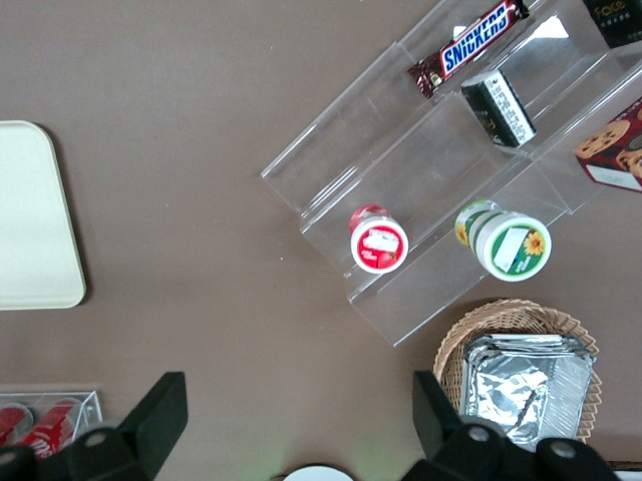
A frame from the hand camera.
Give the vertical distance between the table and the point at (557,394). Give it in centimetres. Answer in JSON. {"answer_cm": 7.1}
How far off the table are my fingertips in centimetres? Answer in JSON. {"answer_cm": 39.3}
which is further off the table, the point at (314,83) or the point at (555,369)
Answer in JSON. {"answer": "point at (555,369)"}
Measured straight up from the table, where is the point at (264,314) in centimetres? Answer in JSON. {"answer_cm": 0.0}
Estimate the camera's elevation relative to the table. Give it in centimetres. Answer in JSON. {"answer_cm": 52.7}
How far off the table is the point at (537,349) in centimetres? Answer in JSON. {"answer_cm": 7.4}
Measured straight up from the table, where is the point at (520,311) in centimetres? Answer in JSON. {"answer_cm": 3.8}
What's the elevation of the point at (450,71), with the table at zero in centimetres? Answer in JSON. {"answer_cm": 4.5}
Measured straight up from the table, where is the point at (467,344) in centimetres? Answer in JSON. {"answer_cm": 5.8}
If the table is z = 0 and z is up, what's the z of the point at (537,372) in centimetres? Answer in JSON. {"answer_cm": 7.3}
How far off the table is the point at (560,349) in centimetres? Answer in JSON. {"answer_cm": 7.0}
